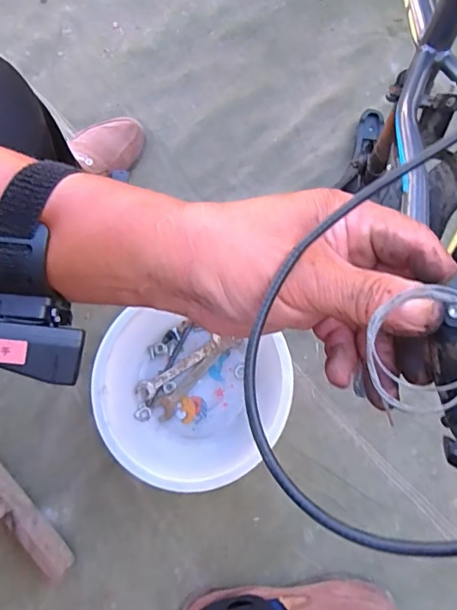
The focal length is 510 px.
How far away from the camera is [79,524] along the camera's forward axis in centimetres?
72.3

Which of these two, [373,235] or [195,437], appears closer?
[373,235]

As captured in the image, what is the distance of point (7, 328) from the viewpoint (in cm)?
26.8

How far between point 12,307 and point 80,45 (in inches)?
29.63

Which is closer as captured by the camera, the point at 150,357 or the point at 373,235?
the point at 373,235

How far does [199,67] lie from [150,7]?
15.8 centimetres

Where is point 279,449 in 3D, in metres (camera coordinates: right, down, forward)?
(0.070, 0.190, 0.719)

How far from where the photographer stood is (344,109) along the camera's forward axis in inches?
30.35

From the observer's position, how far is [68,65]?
846 mm

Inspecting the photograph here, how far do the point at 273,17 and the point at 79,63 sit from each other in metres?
0.346

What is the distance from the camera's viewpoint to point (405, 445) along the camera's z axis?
2.385 feet

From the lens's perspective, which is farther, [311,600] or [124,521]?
[124,521]

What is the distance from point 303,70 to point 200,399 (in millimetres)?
547

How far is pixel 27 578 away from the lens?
716 millimetres

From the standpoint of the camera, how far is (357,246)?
0.776 feet

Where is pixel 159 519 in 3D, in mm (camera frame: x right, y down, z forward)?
(-88, 275, 725)

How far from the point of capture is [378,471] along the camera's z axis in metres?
0.709

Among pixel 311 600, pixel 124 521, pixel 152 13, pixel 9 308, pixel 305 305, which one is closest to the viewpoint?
pixel 305 305

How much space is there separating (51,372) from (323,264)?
0.155 meters

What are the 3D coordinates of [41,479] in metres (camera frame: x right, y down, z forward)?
(-0.246, 0.225, 0.731)

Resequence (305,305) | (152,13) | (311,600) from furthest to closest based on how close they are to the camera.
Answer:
1. (152,13)
2. (311,600)
3. (305,305)

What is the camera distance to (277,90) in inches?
31.23

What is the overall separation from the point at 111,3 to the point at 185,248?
0.825 m
